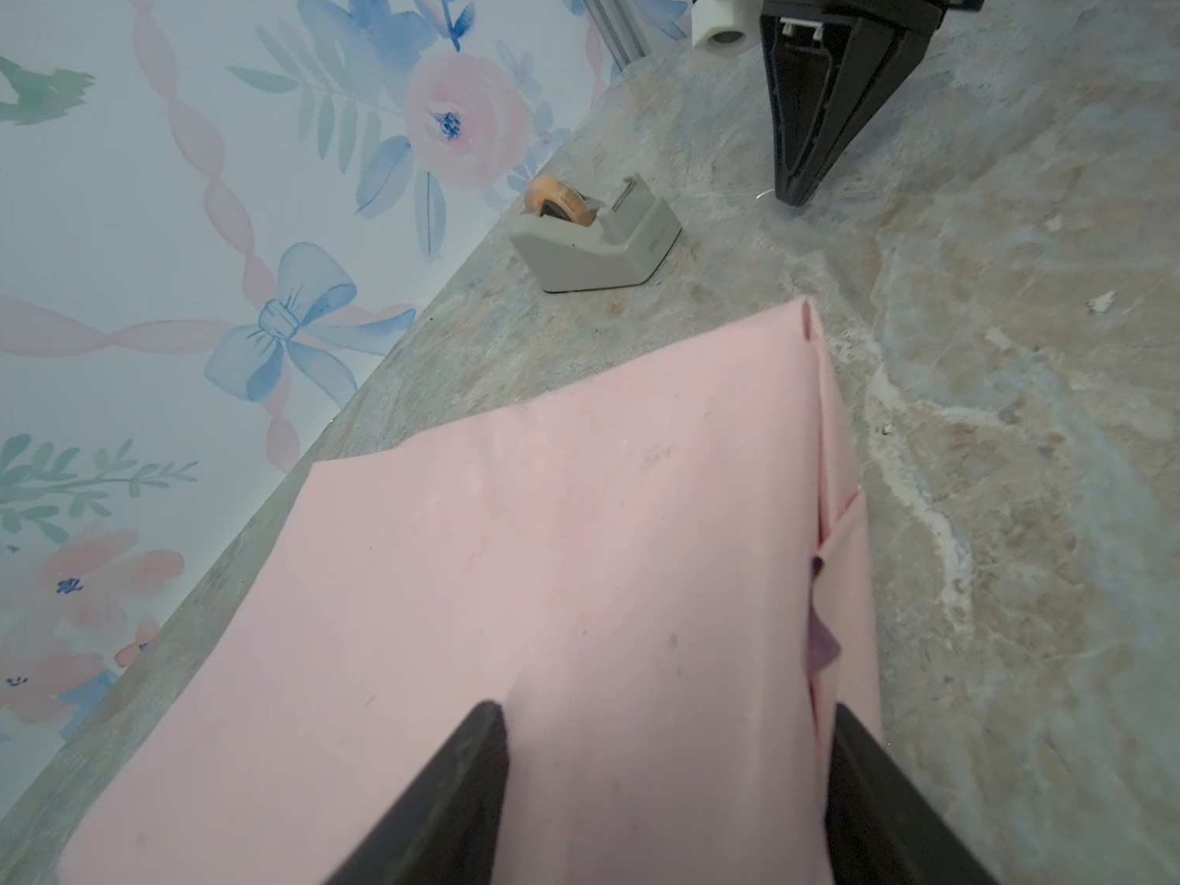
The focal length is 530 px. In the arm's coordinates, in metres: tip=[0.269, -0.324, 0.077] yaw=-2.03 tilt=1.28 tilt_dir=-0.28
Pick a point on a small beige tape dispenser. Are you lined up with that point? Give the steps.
Small beige tape dispenser: pixel (592, 239)
Going straight down, the gripper lands at: (661, 732)
Error right in the picture ≈ -0.065 m
Error up in the picture ≈ 0.279 m
Picture right, in the arm's axes = (cos(yaw), sin(yaw)) = (cos(-2.03), sin(-2.03)) = (-0.443, -0.896)
Picture up, in the arm's axes = (-sin(yaw), cos(yaw)) = (0.896, -0.443)
Move = error right × picture right + error up × picture up = -0.065 × (-0.443, -0.896) + 0.279 × (0.896, -0.443) = (0.279, -0.065) m
New position = tip + move = (0.269, -0.324) + (0.279, -0.065) = (0.548, -0.389) m
Length of the move = √(0.279² + (-0.065)²) = 0.286 m
Lined up (within 0.02 m)? 0.286 ≥ 0.02, so no
